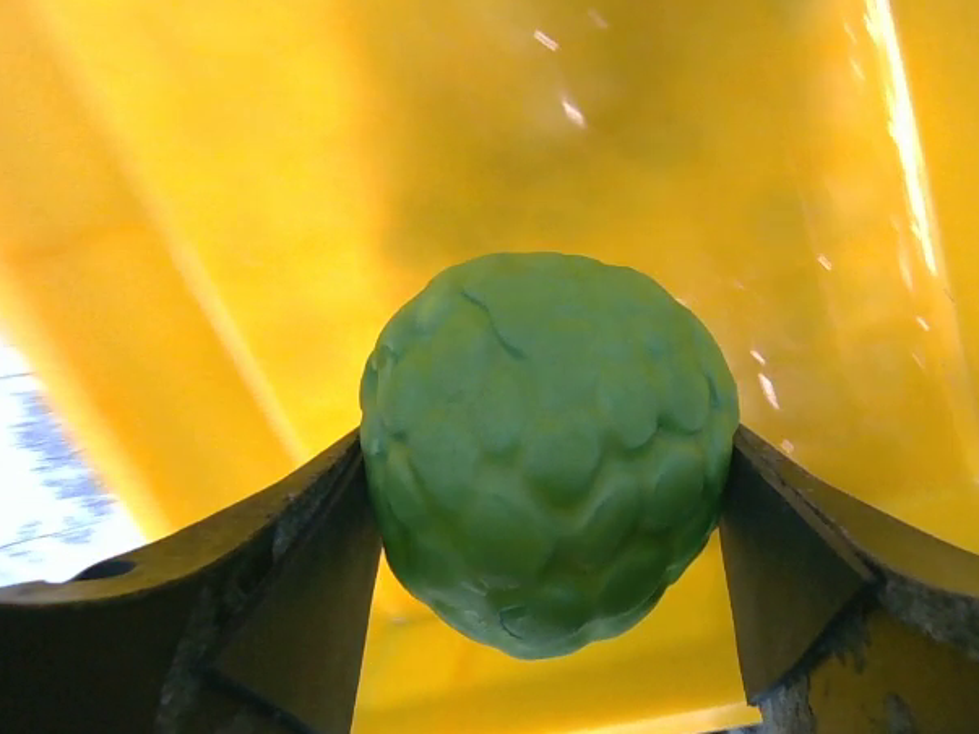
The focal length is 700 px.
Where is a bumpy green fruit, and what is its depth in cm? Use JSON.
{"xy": [551, 408], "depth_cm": 10.6}
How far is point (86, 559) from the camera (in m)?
0.283
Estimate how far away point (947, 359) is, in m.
0.208
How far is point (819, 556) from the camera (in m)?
0.085
